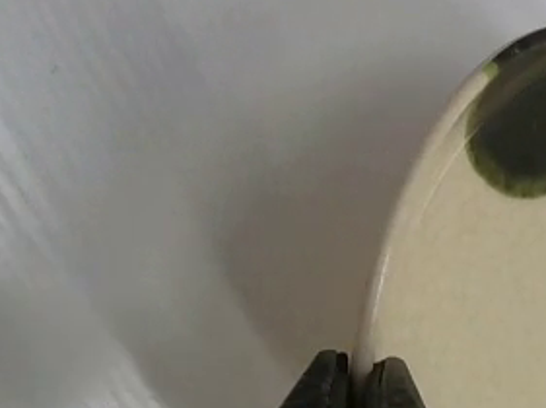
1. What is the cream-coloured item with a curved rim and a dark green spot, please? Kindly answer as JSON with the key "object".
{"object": "dish"}
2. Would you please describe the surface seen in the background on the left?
It is a smooth, plain, pale grey surface with some soft shine.
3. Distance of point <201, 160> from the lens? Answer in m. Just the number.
0.193
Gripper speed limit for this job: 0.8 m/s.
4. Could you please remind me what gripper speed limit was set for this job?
0.8 m/s
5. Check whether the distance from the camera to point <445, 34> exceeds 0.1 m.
yep
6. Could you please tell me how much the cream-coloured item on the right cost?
I'm sorry, but I can't tell its price from the photo.
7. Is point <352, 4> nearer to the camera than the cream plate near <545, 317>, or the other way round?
cream plate near <545, 317>
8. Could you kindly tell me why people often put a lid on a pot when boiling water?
A lid keeps the heat in, so the water boils sooner.
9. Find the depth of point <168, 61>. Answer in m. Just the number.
0.189
